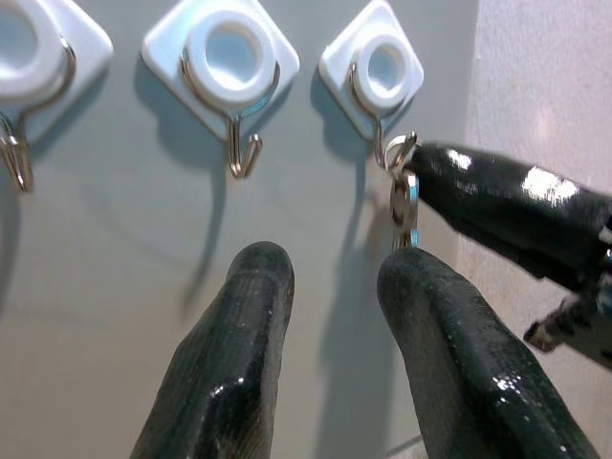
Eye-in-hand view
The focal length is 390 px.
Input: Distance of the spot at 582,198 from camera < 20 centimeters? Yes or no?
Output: Yes.
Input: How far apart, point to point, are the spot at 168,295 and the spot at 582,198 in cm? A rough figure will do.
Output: 14
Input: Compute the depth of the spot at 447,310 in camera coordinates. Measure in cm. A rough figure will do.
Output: 7
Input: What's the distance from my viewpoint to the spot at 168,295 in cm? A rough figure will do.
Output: 13
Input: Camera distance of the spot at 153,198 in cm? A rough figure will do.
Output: 12
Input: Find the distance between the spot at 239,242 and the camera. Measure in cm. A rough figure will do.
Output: 14
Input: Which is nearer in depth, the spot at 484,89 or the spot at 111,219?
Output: spot at 111,219
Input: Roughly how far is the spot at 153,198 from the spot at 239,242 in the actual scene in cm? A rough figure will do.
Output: 3
